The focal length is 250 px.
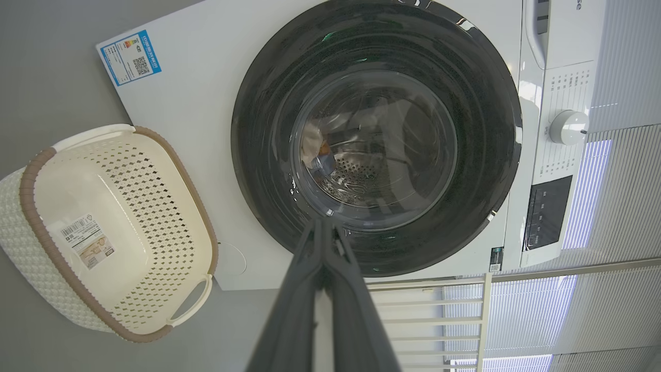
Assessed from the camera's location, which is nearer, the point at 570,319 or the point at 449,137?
the point at 449,137

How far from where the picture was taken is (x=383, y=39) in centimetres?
33.9

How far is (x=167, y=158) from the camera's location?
0.411 metres

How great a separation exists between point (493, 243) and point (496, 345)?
159.4 cm

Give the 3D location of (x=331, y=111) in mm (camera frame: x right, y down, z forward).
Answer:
(3, -118, 439)

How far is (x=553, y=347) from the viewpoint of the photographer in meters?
1.495

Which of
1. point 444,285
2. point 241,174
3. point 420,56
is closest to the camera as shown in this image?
point 420,56

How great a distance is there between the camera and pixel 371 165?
47.8 centimetres

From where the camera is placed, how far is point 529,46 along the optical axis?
33.1 cm

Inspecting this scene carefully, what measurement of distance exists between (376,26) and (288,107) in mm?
172

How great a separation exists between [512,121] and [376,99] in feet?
0.663

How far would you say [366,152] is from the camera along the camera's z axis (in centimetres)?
46.7

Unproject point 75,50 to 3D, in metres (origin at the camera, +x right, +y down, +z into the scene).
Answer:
(-0.416, -0.211, 0.384)

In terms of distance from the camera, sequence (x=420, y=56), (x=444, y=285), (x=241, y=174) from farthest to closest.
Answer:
(x=444, y=285) → (x=241, y=174) → (x=420, y=56)

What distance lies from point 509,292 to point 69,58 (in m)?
1.972

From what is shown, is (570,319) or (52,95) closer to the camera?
(52,95)

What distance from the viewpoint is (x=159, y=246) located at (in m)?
0.466

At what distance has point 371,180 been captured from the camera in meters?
0.490

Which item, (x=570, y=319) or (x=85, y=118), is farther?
(x=570, y=319)

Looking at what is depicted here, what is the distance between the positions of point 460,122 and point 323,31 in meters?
0.243

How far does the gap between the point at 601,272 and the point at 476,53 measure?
1.781m

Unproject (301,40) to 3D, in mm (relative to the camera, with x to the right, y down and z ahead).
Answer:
(-39, -190, 341)

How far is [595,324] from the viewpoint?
4.617 ft
